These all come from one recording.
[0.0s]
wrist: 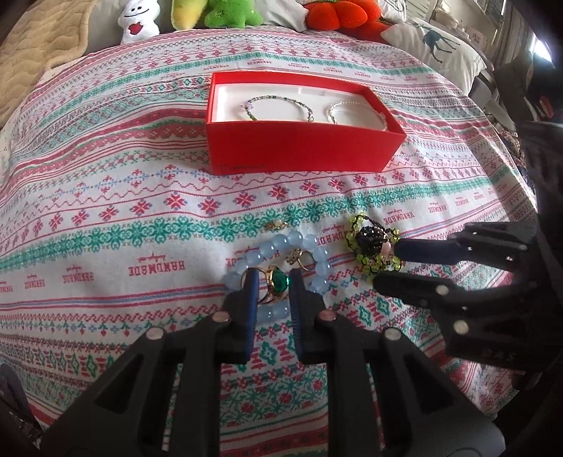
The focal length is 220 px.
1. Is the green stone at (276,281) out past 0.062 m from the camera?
Yes.
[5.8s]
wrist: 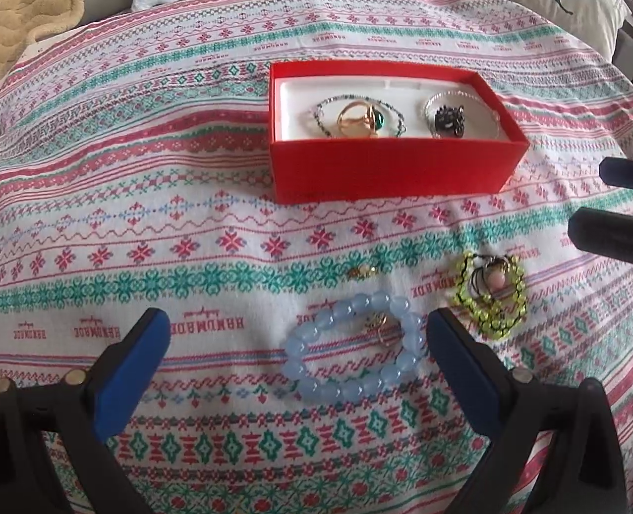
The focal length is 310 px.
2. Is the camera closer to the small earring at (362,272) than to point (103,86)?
Yes.
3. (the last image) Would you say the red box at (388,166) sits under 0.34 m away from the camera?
Yes.
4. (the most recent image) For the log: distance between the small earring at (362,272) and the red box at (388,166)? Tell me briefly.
Around 0.066 m, point to point.
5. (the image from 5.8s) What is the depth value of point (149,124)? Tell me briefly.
Roughly 0.220 m.
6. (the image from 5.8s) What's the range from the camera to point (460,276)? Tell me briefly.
0.177 m or so.
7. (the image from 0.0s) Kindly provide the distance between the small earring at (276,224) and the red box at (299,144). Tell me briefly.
0.066 m
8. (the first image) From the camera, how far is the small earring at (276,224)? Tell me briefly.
Its depth is about 0.162 m.
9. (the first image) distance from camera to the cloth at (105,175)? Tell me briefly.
0.146 m, roughly.
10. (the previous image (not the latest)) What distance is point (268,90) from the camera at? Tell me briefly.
The depth is 0.191 m.
